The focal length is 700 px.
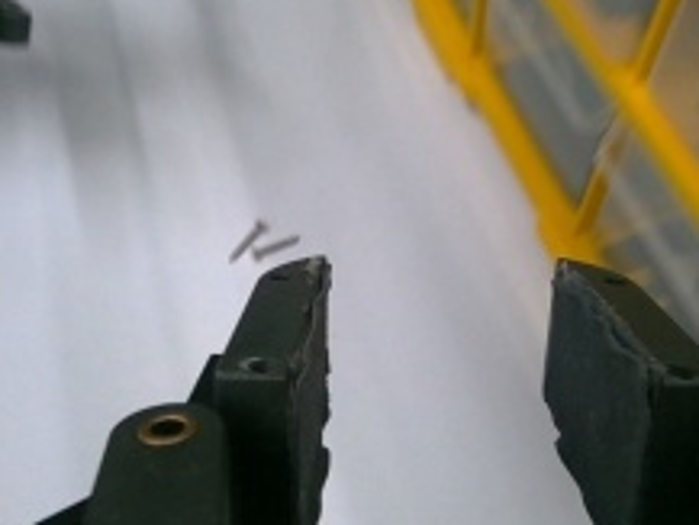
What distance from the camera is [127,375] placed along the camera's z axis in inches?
12.83

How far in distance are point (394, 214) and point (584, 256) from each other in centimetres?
9.8

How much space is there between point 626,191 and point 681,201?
2.6 centimetres

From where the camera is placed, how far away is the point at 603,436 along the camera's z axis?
3.22 inches

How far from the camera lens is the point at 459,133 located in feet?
1.252

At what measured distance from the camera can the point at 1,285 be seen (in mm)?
355

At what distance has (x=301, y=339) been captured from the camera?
7.9 centimetres

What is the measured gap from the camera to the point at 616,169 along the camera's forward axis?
248mm

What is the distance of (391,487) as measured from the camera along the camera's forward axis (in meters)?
0.291

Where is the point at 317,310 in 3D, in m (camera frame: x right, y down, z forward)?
(-0.004, 0.006, 0.089)

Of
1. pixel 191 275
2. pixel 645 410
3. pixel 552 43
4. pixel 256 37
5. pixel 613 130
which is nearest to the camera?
pixel 645 410

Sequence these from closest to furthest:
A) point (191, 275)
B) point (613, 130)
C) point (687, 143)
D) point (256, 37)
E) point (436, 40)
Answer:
point (687, 143) → point (613, 130) → point (191, 275) → point (436, 40) → point (256, 37)

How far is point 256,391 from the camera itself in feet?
0.232

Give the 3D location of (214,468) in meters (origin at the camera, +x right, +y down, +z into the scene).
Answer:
(-0.012, 0.018, 0.062)

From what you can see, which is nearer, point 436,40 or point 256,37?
point 436,40

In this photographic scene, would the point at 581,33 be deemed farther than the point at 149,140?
No

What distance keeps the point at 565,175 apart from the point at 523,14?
0.261ft

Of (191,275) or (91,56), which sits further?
(91,56)

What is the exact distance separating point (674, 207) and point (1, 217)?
0.327 meters

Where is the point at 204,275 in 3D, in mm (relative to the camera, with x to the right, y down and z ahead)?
(-71, 6, 350)

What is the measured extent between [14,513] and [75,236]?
0.453 ft

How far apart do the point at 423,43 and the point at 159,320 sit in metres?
0.224

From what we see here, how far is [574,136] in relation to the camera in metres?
0.301
